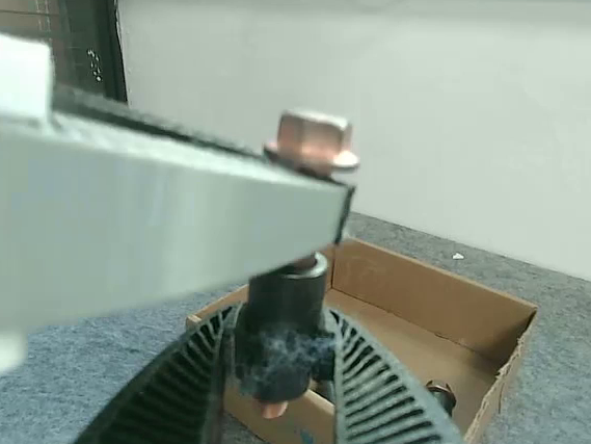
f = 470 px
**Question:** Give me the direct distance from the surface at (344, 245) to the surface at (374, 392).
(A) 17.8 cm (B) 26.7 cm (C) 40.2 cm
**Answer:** B

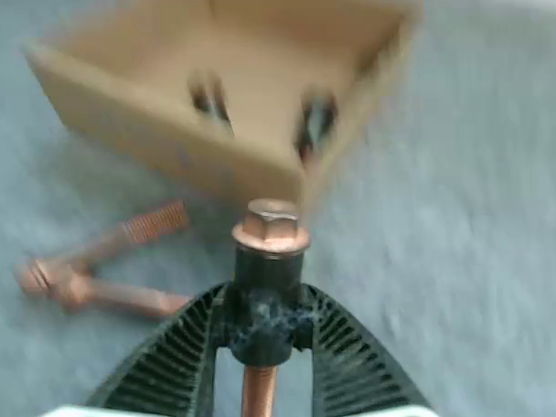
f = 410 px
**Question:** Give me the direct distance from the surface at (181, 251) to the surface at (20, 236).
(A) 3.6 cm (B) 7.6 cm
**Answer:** B

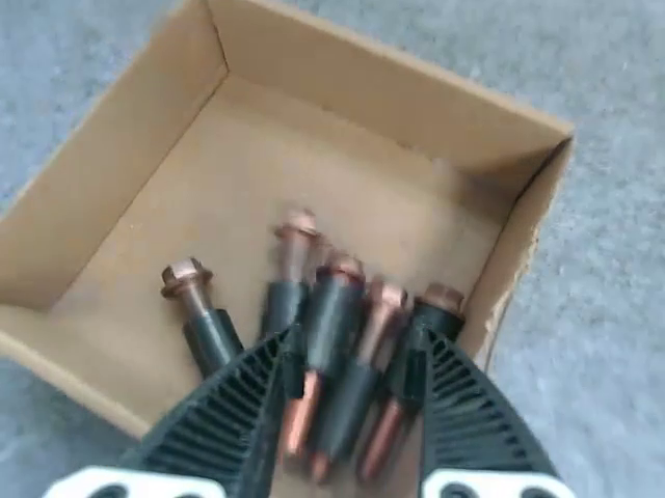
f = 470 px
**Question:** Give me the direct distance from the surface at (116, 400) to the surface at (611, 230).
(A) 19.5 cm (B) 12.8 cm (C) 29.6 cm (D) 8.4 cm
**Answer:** A

